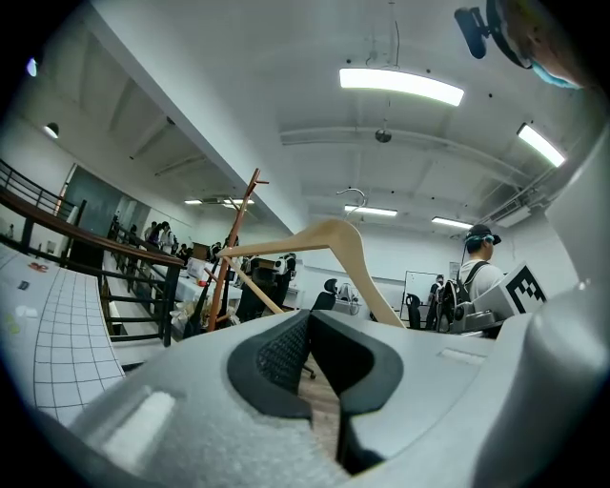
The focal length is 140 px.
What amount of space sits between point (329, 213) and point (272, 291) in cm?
342.7

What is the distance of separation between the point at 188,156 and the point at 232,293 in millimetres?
3898

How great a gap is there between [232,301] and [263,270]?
88.9 centimetres

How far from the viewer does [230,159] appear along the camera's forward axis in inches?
55.01

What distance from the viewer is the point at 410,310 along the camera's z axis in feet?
4.745

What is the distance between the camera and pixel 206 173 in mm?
3605

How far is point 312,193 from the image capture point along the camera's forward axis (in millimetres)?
3719

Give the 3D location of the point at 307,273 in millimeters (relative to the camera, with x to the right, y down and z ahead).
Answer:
(39, 936, 4232)

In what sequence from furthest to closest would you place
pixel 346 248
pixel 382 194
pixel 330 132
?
pixel 382 194, pixel 330 132, pixel 346 248

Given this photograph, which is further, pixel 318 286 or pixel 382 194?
pixel 318 286

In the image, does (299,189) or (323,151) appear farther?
(299,189)

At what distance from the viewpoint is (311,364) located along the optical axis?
157.9cm

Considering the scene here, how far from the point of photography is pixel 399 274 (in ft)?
11.704

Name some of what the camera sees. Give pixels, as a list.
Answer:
- hanger [335, 234]

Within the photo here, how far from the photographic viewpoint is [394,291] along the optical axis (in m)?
3.503

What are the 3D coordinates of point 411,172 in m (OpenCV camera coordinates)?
(2.126, -1.415, 2.365)

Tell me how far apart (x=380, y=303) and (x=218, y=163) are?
189.4cm

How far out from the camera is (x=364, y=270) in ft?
0.502
